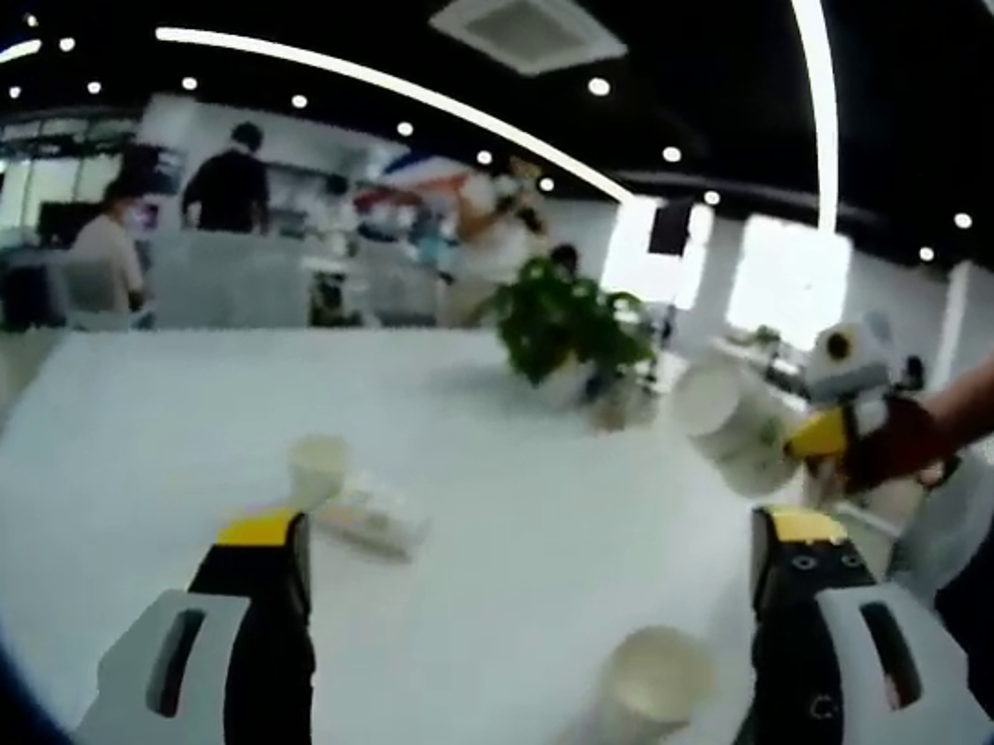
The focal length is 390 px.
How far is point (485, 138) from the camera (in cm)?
527.7
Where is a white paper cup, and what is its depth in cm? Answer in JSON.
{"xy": [320, 457], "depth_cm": 32.9}
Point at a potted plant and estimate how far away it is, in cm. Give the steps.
Position in the image: (567, 329)
Edge pixels: (488, 300), (636, 363)
Size in pixels = √((636 - 488)² + (363 - 300)²) = 161 px
Real size ≈ 33.6 cm
Depth = focal length × real size / size in pixels = 390 × 33.6 / 161 = 81.4 cm
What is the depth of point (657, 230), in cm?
222.0
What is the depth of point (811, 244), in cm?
405.0
